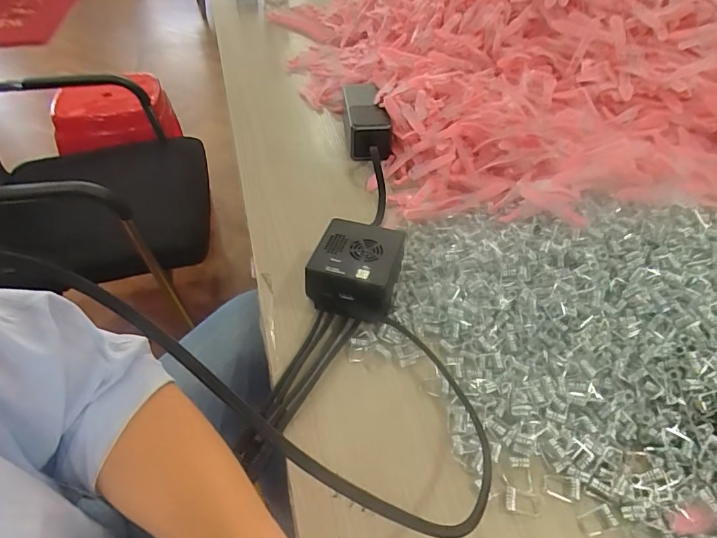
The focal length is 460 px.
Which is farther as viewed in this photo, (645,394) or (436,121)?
(436,121)

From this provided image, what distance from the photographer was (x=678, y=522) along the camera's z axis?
0.289 meters

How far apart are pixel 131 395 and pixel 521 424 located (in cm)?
26.7

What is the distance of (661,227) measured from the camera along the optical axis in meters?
0.412

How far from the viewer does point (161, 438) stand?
27.9cm

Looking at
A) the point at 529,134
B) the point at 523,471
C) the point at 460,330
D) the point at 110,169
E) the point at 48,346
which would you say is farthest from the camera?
the point at 110,169

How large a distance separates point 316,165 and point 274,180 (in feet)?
0.211

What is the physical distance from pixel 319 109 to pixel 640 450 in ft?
1.980

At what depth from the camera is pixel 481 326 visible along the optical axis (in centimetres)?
39.2

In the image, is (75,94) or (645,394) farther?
(75,94)

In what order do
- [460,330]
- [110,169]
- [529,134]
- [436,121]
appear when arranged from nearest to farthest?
[460,330] → [529,134] → [436,121] → [110,169]

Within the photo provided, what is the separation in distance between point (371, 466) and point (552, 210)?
0.296 meters

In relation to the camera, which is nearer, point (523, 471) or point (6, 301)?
point (6, 301)

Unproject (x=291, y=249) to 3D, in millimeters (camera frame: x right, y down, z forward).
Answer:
(-70, -20, 483)

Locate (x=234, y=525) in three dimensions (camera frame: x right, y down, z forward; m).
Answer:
(-0.066, 0.137, 0.246)

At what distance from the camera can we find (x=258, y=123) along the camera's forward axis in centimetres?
71.5

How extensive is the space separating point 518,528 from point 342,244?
25.4cm

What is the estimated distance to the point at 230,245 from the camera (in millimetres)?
1657

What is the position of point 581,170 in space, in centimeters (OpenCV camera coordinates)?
(23.1, -10.2, 47.8)

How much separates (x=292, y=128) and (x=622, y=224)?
476mm

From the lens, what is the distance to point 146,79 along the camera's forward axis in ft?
4.885

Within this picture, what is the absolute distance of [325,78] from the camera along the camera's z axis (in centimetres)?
75.4

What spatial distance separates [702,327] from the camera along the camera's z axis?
348 millimetres
